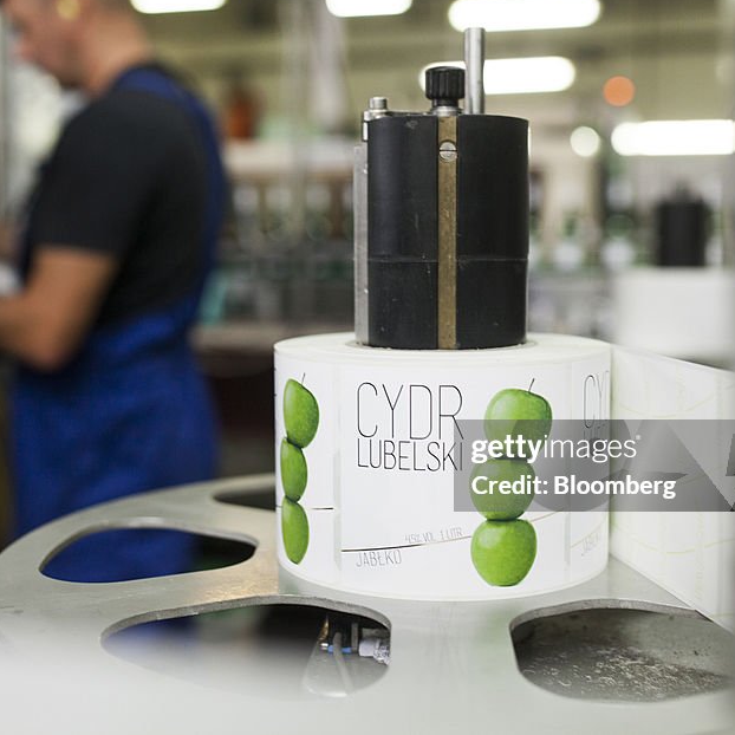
Prompt: Can you tell how far the metal rod @ (x=475, y=70) is from the camera?
Response: 1065 millimetres

Prompt: Check whether the distance from the camera to the black cylindrical machine part @ (x=464, y=227) is below 2000 millimetres.
Response: yes

Prompt: Give me the depth of the blue apron @ (x=121, y=412).
Response: 2087 millimetres

Prompt: checking depth order, pixel (x=115, y=412) or pixel (x=414, y=454) nearer the camera?
Response: pixel (x=414, y=454)

Prompt: Depth reading at pixel (x=475, y=273)?
Response: 1033 millimetres

Prompt: Can you tell how far pixel (x=386, y=213) is from the camera?
Response: 1035 millimetres

Prompt: Any idea how far the blue apron @ (x=121, y=412) is from the black cylindrical machine part @ (x=464, y=227)?
Response: 1130 millimetres

